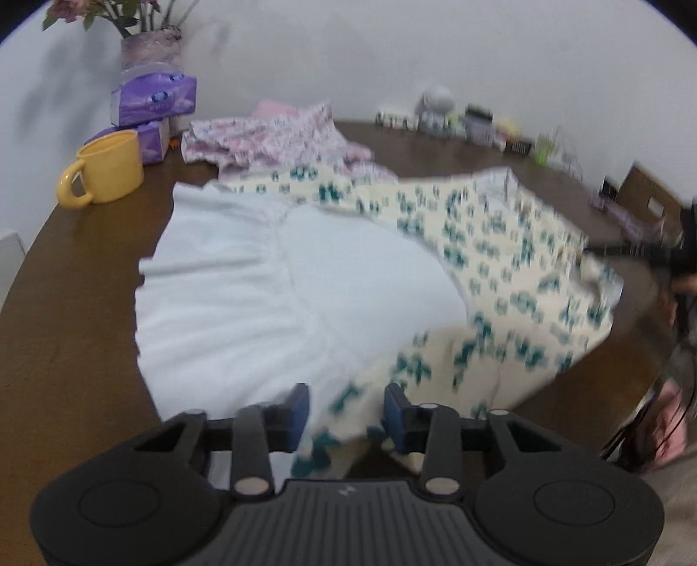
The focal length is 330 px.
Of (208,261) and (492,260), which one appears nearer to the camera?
(208,261)

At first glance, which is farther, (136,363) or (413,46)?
(413,46)

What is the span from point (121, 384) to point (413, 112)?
892 mm

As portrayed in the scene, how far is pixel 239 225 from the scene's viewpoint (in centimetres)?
30.9

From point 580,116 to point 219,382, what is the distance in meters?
1.505

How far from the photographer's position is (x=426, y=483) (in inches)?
2.40

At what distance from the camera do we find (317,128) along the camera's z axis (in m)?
0.487

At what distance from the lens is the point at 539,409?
217mm

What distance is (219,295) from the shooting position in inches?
9.43

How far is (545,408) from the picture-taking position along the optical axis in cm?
21.9

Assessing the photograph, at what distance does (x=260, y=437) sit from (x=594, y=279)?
0.444 m

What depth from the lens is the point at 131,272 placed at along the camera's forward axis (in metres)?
0.253

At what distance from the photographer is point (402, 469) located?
0.579 ft

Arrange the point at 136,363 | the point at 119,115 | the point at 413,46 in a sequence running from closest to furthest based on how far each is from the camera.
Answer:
the point at 136,363 < the point at 119,115 < the point at 413,46

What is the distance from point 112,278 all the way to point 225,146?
265 mm

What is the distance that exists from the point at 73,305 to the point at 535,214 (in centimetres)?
61.2

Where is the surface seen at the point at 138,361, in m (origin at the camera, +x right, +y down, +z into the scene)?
(-0.143, 0.032, 0.187)

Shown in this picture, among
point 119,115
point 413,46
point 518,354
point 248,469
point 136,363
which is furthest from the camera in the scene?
point 413,46

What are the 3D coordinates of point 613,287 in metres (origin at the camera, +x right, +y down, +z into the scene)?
(0.338, -0.035, 0.311)

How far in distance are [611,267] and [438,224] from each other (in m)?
0.357

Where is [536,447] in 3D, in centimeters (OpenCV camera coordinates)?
(5.3, 3.8, 7.5)

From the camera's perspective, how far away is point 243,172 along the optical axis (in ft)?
1.257

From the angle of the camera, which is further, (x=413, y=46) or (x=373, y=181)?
(x=413, y=46)
